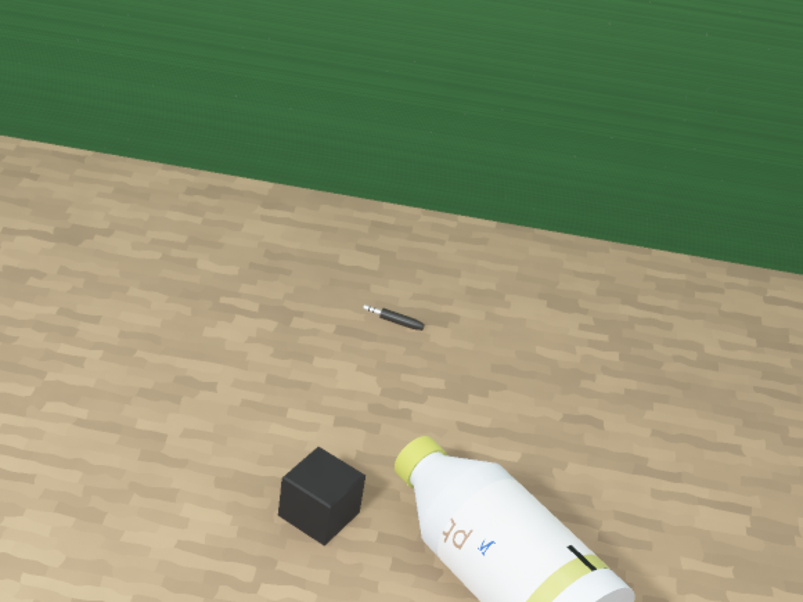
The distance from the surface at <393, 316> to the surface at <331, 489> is 21 centimetres.
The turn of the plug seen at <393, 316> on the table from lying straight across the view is 21 degrees.
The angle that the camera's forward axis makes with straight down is 52 degrees.
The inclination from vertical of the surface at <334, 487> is 89 degrees.
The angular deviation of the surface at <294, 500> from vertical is 0 degrees.
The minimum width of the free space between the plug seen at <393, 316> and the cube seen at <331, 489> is 17 centimetres.
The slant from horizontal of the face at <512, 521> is 12 degrees.
